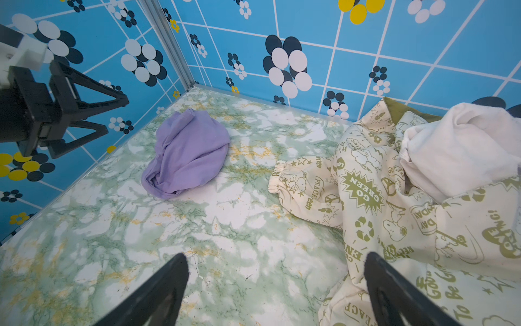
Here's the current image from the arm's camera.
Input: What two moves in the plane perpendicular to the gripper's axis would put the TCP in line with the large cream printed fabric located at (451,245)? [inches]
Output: right 8.9 inches, down 4.2 inches
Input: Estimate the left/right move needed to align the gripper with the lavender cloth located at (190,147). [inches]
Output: left 7.8 inches
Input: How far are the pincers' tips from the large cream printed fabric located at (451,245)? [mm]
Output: 266 millimeters
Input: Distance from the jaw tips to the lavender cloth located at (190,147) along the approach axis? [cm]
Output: 35.4 centimeters
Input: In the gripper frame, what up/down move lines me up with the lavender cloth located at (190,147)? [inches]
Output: down 3.6 inches
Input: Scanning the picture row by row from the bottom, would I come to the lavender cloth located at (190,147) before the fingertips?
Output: no
